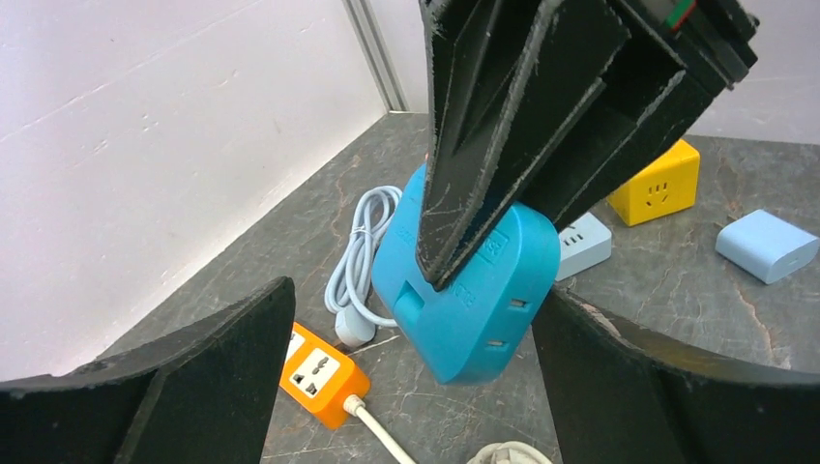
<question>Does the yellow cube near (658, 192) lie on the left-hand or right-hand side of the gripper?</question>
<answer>right</answer>
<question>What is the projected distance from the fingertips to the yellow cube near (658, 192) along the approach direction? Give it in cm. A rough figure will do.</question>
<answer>17</answer>
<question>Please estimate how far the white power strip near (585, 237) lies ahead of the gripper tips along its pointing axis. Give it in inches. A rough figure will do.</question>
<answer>5</answer>
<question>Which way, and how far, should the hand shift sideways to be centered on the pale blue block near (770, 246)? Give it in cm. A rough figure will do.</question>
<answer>25 right</answer>
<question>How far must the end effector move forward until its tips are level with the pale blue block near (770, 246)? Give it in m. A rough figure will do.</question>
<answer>0.09</answer>
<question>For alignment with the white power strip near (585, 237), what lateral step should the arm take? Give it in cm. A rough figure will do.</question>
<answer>14 right</answer>
